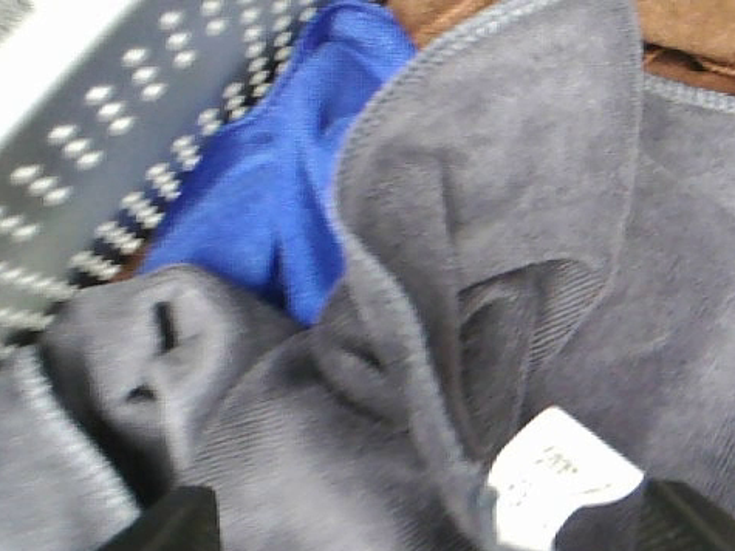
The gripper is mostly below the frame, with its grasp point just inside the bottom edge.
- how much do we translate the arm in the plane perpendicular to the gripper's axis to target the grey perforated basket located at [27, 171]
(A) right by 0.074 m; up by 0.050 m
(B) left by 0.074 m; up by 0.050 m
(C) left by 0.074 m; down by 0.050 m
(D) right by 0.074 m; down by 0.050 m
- B
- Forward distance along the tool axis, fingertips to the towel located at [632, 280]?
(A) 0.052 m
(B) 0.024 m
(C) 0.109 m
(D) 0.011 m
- C
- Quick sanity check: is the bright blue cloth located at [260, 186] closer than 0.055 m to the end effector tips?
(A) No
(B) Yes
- A
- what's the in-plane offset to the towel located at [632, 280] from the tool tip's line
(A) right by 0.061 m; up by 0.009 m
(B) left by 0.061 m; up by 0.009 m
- A
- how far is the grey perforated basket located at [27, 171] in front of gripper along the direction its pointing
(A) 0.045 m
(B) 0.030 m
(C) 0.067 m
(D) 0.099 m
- A
